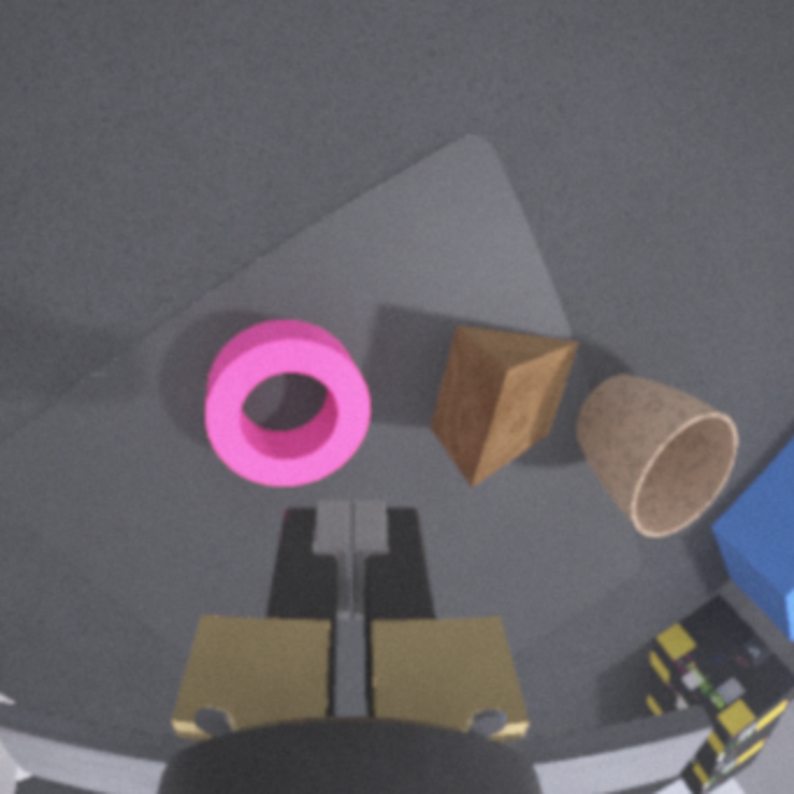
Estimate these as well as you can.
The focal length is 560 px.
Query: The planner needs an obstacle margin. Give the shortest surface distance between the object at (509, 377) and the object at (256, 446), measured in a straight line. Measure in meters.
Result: 0.03 m.
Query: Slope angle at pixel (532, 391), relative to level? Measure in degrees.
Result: 36°.
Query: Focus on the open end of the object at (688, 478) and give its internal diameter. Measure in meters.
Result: 0.05 m.
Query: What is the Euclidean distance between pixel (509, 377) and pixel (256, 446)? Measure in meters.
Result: 0.08 m.
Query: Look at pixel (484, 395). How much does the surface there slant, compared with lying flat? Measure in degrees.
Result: 90°.
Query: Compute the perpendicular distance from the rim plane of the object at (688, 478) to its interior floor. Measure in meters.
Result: 0.04 m.
